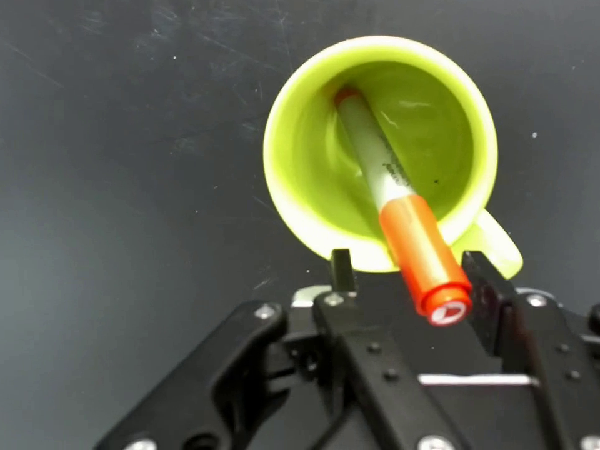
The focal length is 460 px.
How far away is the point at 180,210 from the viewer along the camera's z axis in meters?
0.30

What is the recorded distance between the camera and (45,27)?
0.977 feet

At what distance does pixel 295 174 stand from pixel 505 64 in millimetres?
127

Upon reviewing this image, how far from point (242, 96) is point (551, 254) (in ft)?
0.65

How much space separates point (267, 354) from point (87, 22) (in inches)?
10.44

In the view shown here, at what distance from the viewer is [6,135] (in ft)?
1.08

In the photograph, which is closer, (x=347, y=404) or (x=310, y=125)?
(x=347, y=404)

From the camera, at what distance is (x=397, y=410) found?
0.248 ft

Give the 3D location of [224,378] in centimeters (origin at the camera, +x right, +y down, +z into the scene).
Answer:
(-1.5, 3.1, 9.4)

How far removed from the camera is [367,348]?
0.10m

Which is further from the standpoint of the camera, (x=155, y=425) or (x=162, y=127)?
(x=162, y=127)

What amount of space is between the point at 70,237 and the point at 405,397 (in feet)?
1.03

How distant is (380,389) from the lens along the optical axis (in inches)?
3.27

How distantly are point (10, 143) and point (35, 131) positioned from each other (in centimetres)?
2.3

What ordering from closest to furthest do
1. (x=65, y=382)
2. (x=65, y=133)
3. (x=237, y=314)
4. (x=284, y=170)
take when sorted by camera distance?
(x=237, y=314), (x=284, y=170), (x=65, y=133), (x=65, y=382)

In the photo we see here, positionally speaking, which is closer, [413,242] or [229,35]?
[413,242]

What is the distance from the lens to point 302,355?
11.7 centimetres

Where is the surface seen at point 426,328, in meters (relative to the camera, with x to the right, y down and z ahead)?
(0.078, 0.064, 0.279)

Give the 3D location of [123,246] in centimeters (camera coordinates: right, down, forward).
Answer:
(-12.2, 1.5, 32.6)

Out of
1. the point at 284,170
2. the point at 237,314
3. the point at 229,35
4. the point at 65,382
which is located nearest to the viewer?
the point at 237,314

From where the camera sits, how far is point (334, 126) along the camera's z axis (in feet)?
0.82

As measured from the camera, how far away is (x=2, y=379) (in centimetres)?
39.7

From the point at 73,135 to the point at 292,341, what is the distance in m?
0.26
